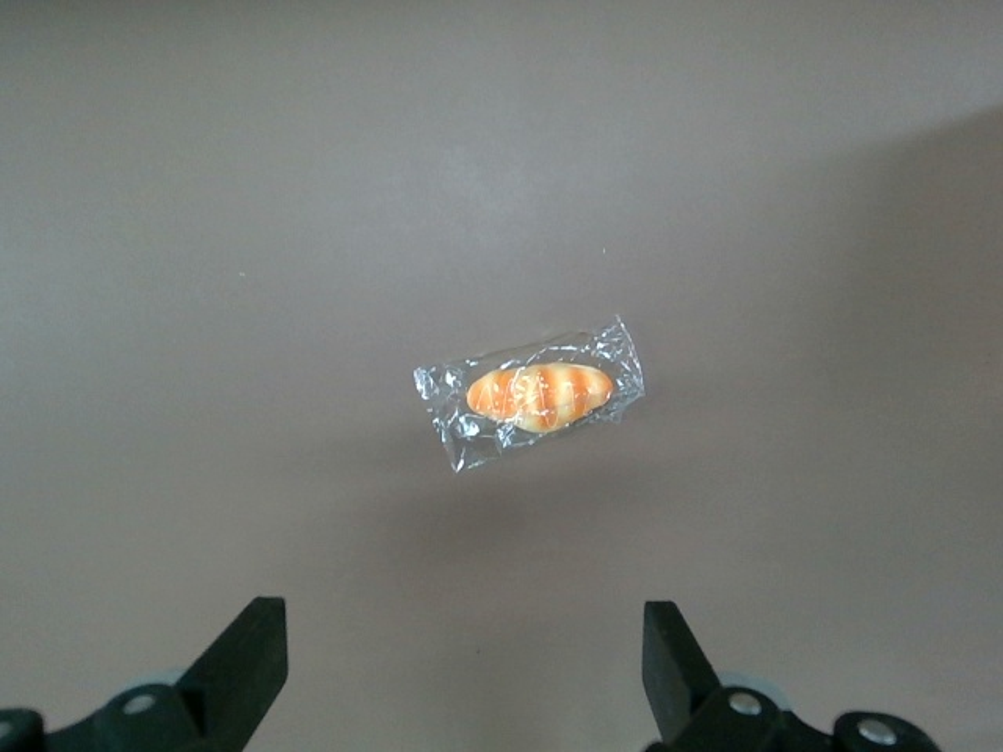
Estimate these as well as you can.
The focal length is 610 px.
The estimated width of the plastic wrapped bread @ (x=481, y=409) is 8.5 centimeters.
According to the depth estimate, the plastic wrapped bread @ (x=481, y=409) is 56.1 centimeters from the camera.
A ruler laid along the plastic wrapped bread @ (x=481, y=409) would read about 19.9 centimeters.
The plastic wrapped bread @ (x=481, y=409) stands 2.4 centimeters high.
